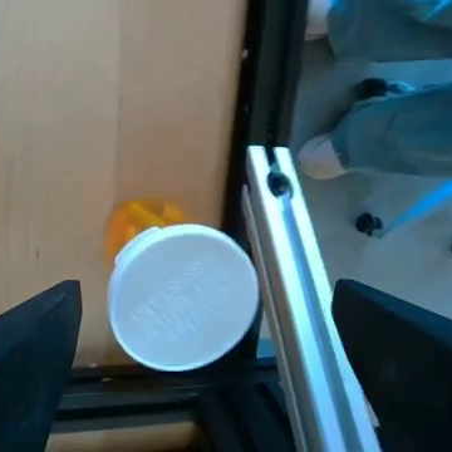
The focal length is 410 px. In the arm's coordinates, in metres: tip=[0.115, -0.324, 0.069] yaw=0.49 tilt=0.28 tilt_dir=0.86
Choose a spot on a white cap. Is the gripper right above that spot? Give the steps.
White cap: pixel (183, 278)
Going straight down, the gripper lands at: (196, 290)
Gap right in the image ≈ -0.003 m
Gap up in the image ≈ 0.004 m
Image right, in the arm's axes = (cos(yaw), sin(yaw)) = (cos(0.49), sin(0.49)) = (0.882, 0.471)
Image up, in the arm's axes = (-sin(yaw), cos(yaw)) = (-0.471, 0.882)
Move = gap right * image right + gap up * image up = -0.003 * (0.882, 0.471) + 0.004 * (-0.471, 0.882) = (-0.005, 0.002) m
Goal = tip + move = (0.115, -0.324) + (-0.005, 0.002) = (0.110, -0.322) m
Length of the move = sqrt((-0.005)^2 + 0.002^2) = 0.005 m
Lined up (within 0.02 m)? 0.005 < 0.02, so yes
